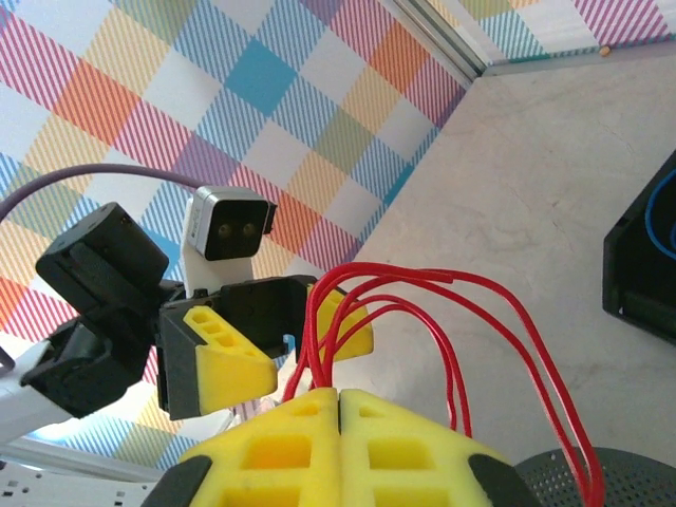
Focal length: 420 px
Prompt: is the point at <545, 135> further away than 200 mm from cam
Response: Yes

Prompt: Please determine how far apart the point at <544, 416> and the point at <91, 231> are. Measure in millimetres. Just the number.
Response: 382

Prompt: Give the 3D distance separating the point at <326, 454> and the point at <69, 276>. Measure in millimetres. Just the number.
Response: 276

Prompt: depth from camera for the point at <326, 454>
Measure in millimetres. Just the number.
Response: 64

